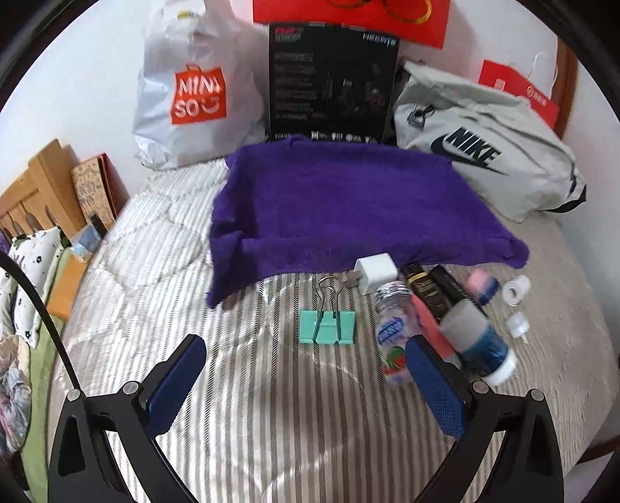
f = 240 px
Which one is farther, camera-wise: the black headset box at pixel (333, 85) or the white Miniso bag at pixel (193, 88)? Answer: the black headset box
Which one is farther, camera-wise: the purple towel at pixel (348, 205) or the blue-labelled white bottle at pixel (478, 342)? Answer: the purple towel
Which one is farther, camera-wise: the mint binder clip at pixel (326, 326) or point (121, 247)? Answer: point (121, 247)
Which one is farther, camera-wise: the white charger cube at pixel (376, 271) or point (288, 370)? Answer: the white charger cube at pixel (376, 271)
Which one is farther, camera-wise: point (220, 229) or point (173, 143)? Answer: point (173, 143)
Which one is farther, camera-wise: point (406, 247) or point (223, 407)? Answer: point (406, 247)
